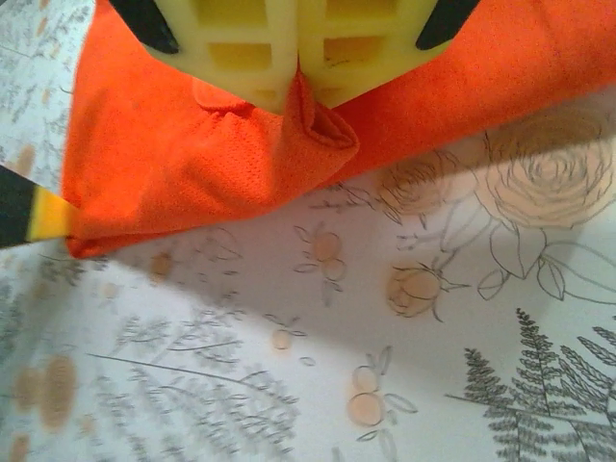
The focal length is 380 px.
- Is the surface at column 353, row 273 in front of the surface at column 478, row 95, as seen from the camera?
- No
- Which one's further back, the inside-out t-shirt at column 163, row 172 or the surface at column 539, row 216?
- The inside-out t-shirt at column 163, row 172
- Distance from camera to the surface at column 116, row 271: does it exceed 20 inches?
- No
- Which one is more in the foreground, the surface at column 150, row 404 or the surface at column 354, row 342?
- The surface at column 354, row 342
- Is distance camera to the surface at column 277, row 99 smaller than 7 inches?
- Yes
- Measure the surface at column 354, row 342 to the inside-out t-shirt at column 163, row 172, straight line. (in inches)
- About 4.1 inches
